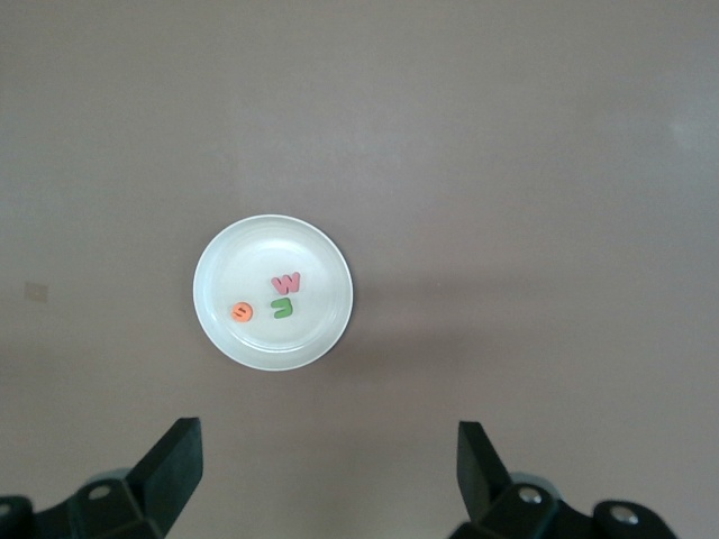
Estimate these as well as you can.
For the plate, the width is 20 centimeters.
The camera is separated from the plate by 55 centimeters.
